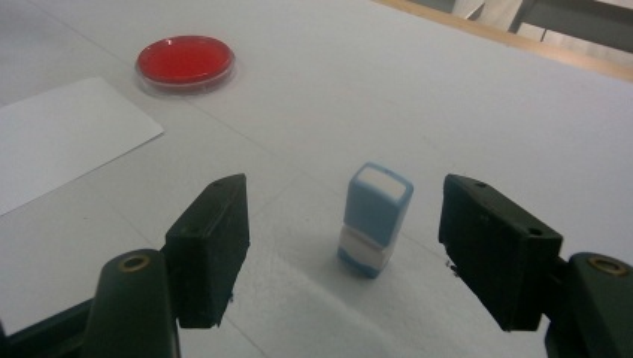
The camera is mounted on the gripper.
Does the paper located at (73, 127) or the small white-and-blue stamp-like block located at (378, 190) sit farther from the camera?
The paper.
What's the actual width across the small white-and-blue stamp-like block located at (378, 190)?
About 2.4 cm across.
